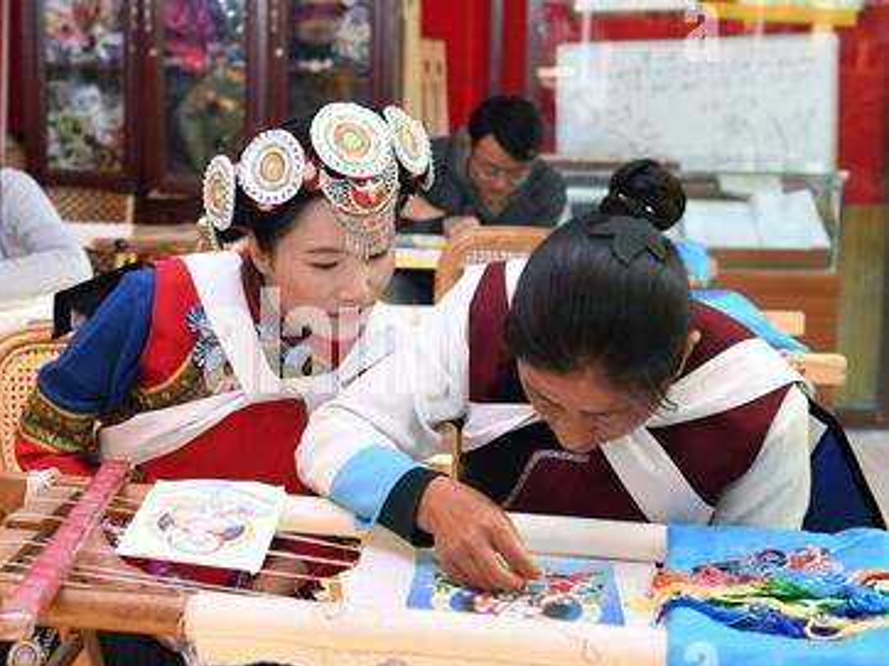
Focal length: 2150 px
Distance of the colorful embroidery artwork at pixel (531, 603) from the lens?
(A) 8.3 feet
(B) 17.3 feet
A
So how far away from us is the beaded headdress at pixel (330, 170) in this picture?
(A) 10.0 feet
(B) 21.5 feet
A
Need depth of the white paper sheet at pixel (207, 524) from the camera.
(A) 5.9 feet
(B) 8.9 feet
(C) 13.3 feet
B
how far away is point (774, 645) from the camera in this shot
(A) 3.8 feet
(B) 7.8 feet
B
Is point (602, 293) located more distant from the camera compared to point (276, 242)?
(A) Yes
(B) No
B
